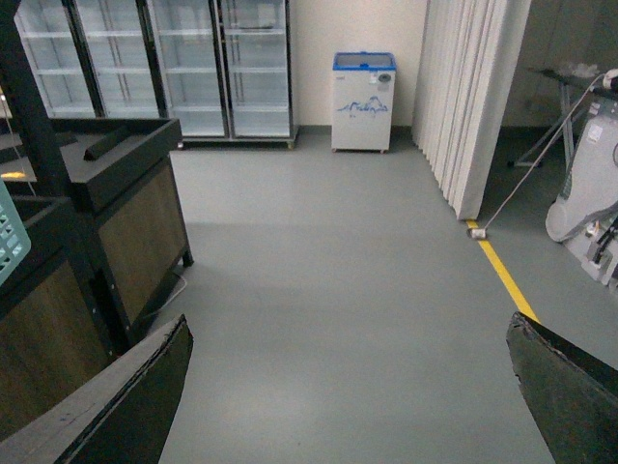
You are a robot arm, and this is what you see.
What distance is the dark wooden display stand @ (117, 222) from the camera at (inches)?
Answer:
Looks like 45.2 in.
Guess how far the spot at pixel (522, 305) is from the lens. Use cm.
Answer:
It's about 134.5 cm away.
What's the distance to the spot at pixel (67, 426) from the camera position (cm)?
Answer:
Its depth is about 6.3 cm.
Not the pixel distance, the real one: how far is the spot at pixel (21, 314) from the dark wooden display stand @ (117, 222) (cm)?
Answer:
Approximately 39.1 cm.
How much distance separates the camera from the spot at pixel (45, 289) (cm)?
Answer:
The camera is 88.8 cm from the spot at pixel (45, 289).
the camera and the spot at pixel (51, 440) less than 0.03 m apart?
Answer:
no
